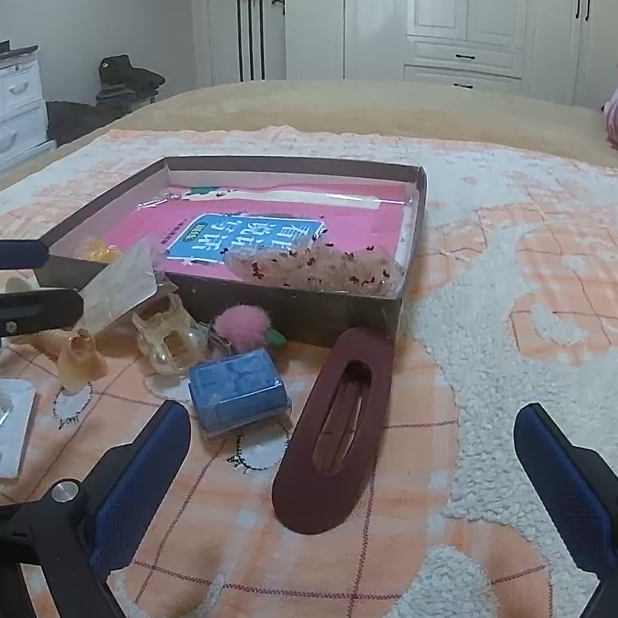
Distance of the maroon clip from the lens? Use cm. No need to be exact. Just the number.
16
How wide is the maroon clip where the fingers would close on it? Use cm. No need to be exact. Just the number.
4
